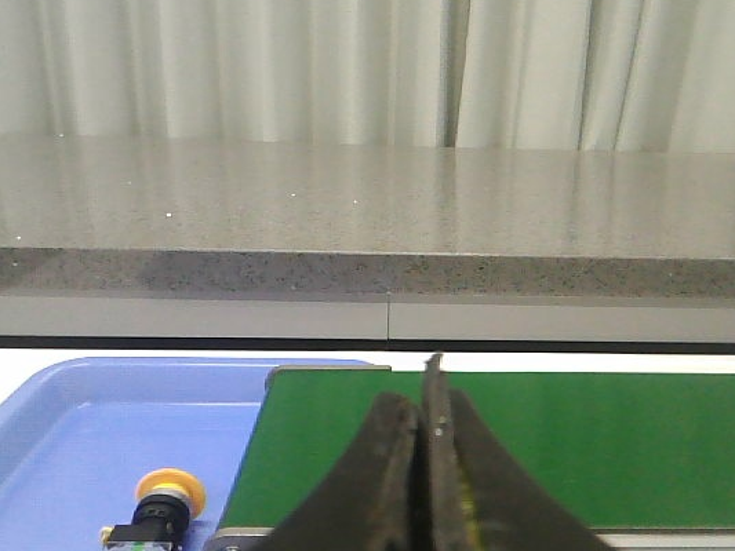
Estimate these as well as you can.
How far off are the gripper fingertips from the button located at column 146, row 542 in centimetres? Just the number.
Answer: 27.7
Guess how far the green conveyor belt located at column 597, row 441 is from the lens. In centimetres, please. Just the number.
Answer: 36.9
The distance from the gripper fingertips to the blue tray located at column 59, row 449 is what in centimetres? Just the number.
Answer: 41.9
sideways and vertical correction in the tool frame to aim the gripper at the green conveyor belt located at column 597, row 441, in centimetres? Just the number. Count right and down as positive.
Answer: (10.0, 13.8)
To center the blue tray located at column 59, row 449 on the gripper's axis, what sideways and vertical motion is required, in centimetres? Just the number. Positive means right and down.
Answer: (-23.3, 19.1)
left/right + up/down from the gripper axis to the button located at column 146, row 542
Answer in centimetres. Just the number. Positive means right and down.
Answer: (-13.1, 16.7)
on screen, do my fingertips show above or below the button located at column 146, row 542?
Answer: above
